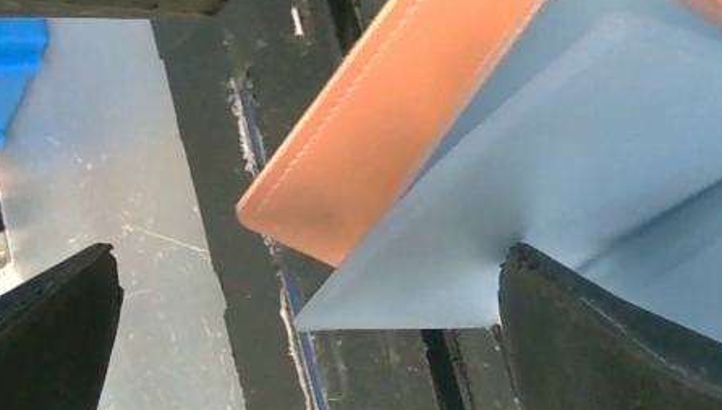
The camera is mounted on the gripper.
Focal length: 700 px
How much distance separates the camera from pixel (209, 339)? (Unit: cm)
Roughly 33.6cm.
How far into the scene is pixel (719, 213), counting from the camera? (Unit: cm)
Around 13.8cm.
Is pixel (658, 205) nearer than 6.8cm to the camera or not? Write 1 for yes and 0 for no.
0
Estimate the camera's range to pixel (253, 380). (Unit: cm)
I'd say 30.8cm.
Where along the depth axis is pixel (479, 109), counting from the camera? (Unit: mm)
Approximately 118mm.
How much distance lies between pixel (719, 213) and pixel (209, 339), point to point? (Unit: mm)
About 251mm apart.
